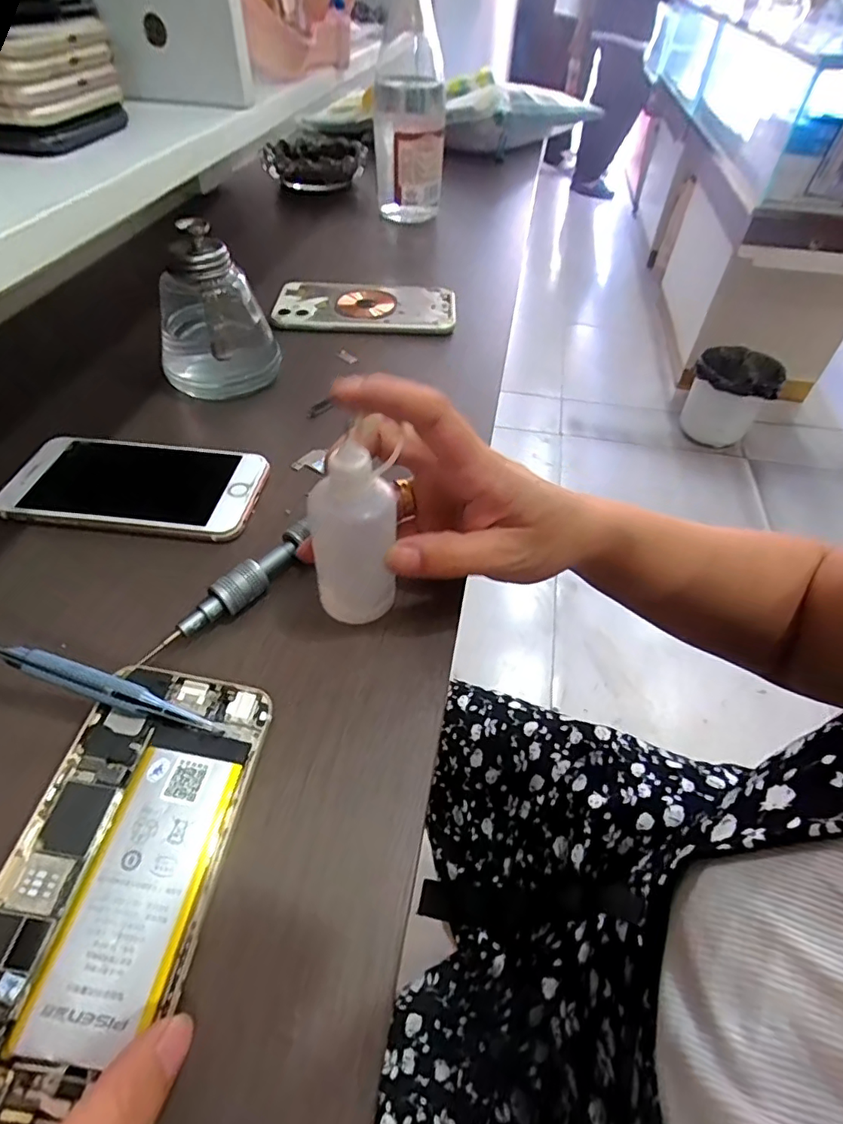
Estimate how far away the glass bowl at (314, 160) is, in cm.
68.6
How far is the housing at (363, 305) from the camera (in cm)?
46.0
